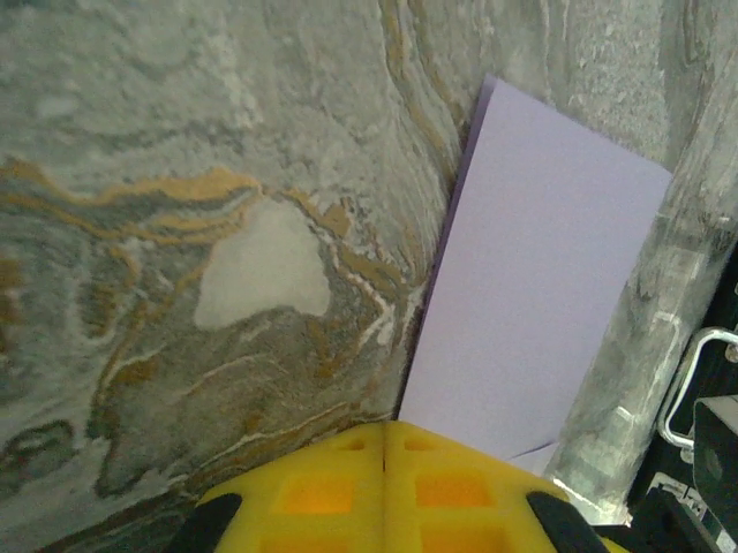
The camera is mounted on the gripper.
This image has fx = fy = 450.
1. Shift needed to aim at the paper @ column 555, row 206, excluding any forward motion?
4.5 centimeters to the right and 3.8 centimeters up.
2. Please find the distance between the metal handle and the gripper's fingertips.
Around 38.0 centimeters, I'd say.
3. Distance from the jaw tips to the paper @ column 555, row 206 along the approach axis?
The paper @ column 555, row 206 is 4.4 centimeters ahead.
